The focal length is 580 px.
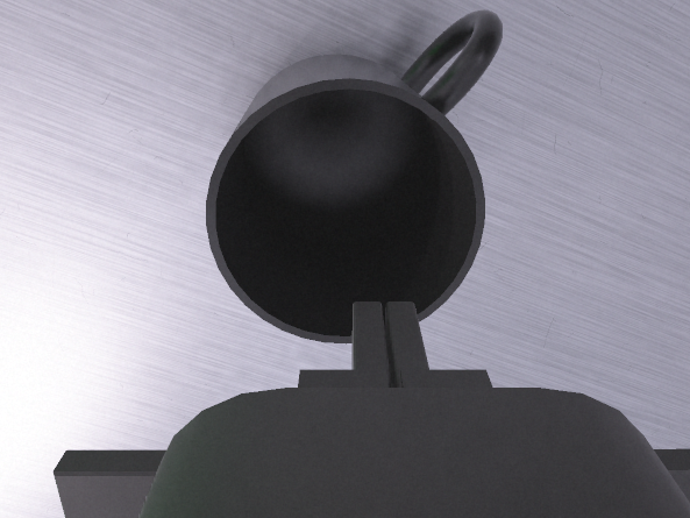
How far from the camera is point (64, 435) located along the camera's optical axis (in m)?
0.326

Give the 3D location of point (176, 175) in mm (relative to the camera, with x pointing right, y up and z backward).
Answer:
(-78, 39, -270)

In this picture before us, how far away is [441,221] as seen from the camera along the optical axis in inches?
9.10

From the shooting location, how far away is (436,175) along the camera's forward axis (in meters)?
0.249

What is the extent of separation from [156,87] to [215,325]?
12.0 centimetres

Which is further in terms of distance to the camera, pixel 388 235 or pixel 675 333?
pixel 675 333

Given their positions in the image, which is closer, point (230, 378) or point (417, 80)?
point (417, 80)

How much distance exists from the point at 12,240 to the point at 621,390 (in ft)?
1.100

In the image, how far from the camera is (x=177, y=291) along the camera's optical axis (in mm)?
294

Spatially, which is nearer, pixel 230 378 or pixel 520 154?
pixel 520 154

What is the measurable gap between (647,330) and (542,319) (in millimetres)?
61

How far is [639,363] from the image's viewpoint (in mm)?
328

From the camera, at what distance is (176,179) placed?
27.1 centimetres

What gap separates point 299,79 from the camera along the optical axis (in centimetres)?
18.7

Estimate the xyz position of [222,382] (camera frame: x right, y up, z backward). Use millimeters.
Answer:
(-67, -67, -317)

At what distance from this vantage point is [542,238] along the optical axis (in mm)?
293

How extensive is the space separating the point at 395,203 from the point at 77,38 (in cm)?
15.4
